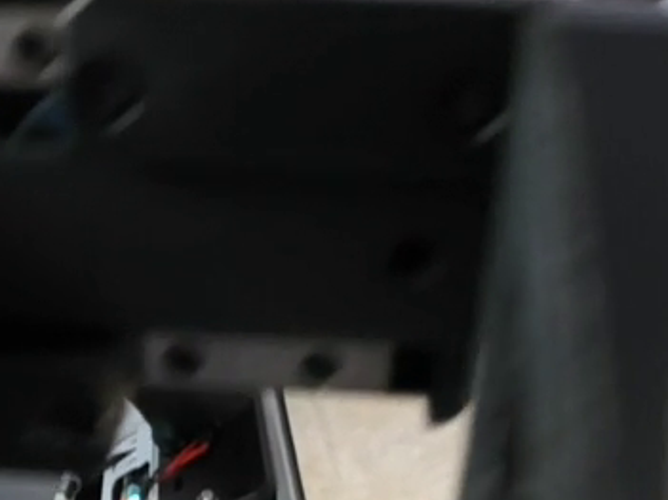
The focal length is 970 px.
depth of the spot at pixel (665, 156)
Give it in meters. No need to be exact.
0.08 meters
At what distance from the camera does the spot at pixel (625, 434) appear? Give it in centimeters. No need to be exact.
6 centimeters
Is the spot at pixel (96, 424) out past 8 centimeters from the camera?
yes
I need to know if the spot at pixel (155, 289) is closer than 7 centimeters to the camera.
no
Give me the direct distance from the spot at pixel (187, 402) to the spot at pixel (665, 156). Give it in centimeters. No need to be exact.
51 centimeters
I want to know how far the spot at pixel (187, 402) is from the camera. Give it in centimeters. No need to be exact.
57 centimeters
